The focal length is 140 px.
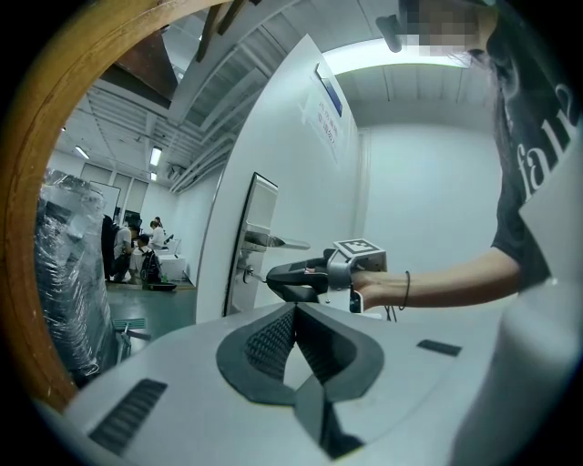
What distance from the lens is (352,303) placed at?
0.162 meters

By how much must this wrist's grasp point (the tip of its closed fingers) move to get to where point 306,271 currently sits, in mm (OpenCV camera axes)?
(13, 7, 100)

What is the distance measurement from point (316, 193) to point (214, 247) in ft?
1.215

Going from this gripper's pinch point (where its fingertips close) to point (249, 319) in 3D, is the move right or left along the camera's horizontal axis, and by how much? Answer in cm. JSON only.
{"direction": "left", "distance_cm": 3.6}

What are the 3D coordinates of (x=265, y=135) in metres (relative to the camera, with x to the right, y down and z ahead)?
(-0.060, -0.215, 0.260)

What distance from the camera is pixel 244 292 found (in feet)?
0.875

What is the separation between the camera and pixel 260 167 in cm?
26.5

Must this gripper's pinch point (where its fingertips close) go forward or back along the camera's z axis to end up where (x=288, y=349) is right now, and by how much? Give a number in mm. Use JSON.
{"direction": "back", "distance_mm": 20}

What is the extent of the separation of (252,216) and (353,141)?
0.964 metres

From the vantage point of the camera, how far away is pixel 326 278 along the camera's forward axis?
0.198m

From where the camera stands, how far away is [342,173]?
66.8 centimetres

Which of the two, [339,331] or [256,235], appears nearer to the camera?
[339,331]

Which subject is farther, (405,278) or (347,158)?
(347,158)

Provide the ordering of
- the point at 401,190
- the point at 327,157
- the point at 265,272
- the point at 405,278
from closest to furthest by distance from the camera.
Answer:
the point at 405,278, the point at 265,272, the point at 327,157, the point at 401,190

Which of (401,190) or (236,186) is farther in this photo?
(401,190)

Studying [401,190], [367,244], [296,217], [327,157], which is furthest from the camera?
[401,190]

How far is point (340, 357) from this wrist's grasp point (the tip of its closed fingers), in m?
0.057

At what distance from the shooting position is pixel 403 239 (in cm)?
76.0

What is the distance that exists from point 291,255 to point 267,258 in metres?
0.092

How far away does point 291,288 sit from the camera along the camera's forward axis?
0.727 ft

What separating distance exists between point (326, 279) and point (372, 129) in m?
1.399

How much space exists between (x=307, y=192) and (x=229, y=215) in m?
0.267

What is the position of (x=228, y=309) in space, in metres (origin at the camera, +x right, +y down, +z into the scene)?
(-0.130, 0.153, 0.239)

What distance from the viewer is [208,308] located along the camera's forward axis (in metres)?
0.209

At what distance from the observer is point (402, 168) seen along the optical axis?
0.802 metres

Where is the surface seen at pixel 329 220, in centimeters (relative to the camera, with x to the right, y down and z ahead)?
(15.7, -5.5, 58.2)

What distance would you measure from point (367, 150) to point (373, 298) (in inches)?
46.99
